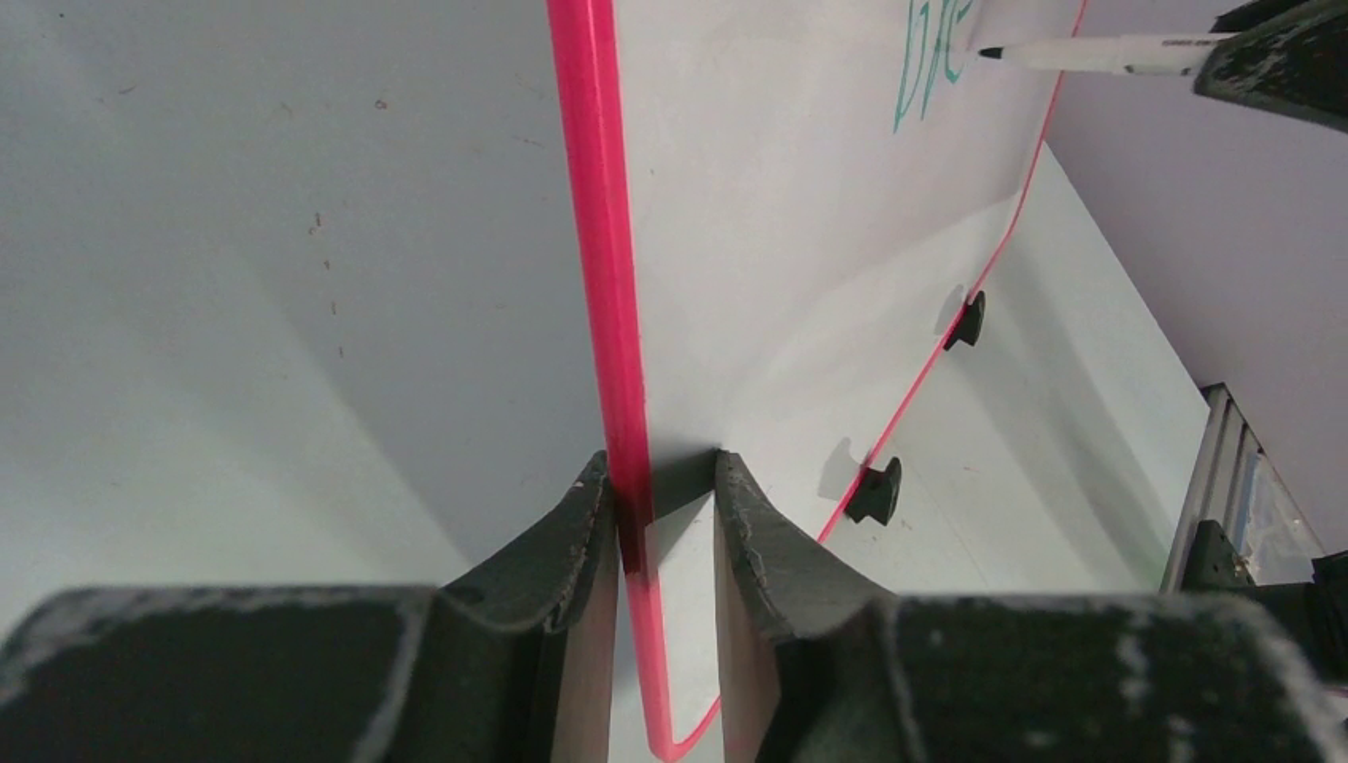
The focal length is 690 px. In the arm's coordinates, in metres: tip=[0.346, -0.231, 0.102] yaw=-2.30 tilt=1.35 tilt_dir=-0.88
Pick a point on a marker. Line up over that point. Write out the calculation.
Marker: pixel (1135, 54)
Going straight down, the gripper lands at: (512, 546)
Offset right in the picture ≈ 0.100 m
Offset up in the picture ≈ 0.113 m
Picture right, in the arm's axes = (cos(yaw), sin(yaw)) = (cos(-2.30), sin(-2.30)) = (-0.666, -0.746)
Picture up, in the arm's axes = (-sin(yaw), cos(yaw)) = (0.746, -0.666)
Move = offset right · picture right + offset up · picture up = 0.100 · (-0.666, -0.746) + 0.113 · (0.746, -0.666) = (0.018, -0.150) m
New position = tip + move = (0.346, -0.231) + (0.018, -0.150) = (0.364, -0.381) m
Distance to move = √(0.018² + (-0.150)²) = 0.151 m
Lined up before the move (within 0.02 m)? 0.151 ≥ 0.02, so no
